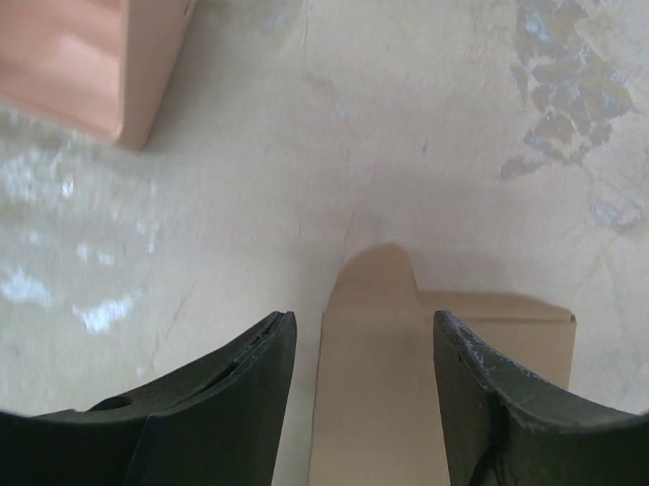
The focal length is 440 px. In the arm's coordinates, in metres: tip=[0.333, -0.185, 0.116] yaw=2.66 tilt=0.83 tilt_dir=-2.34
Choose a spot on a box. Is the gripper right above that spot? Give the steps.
Box: pixel (385, 395)
Spot straight below the gripper: (316, 283)
Offset right in the image ≈ 0.023 m
Offset up in the image ≈ -0.047 m
Image right, in the arm's axes = (cos(yaw), sin(yaw)) = (cos(2.66), sin(2.66)) = (-0.886, 0.463)
Image up, in the arm's axes = (-sin(yaw), cos(yaw)) = (-0.463, -0.886)
Move = offset right × image right + offset up × image up = 0.023 × (-0.886, 0.463) + (-0.047) × (-0.463, -0.886) = (0.001, 0.052) m
Target = tip + move = (0.333, -0.185) + (0.001, 0.052) = (0.334, -0.133) m
Length of the move = √(0.001² + 0.052²) = 0.052 m
Lined up (within 0.02 m)? 0.052 ≥ 0.02, so no
